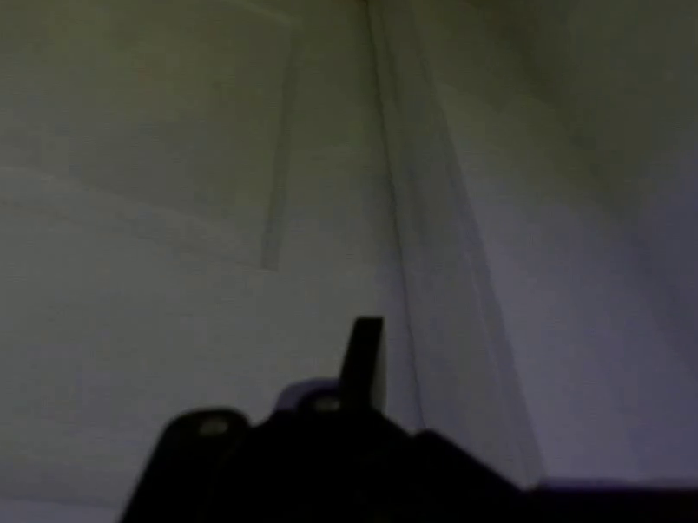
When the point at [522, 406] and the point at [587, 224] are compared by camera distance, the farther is the point at [587, 224].
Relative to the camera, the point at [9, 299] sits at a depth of 44.1 cm.
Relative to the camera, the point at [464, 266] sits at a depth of 49.0 cm.
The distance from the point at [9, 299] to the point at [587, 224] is 46.7 cm.
